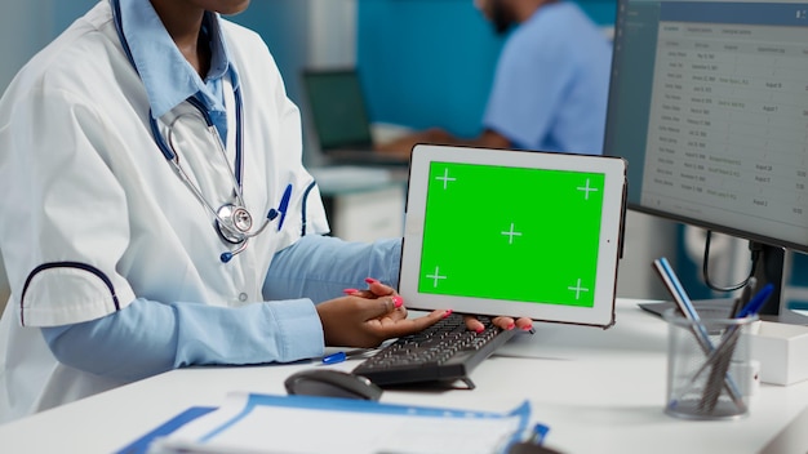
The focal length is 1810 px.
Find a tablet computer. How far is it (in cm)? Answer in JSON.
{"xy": [513, 232], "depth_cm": 205.1}
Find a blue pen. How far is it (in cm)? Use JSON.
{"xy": [345, 355], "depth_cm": 200.1}
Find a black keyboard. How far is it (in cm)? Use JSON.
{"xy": [434, 354], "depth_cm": 190.9}
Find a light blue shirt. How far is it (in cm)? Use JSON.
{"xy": [227, 328], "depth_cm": 197.3}
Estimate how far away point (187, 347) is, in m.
1.946
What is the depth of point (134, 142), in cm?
200.4
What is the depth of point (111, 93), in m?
2.005
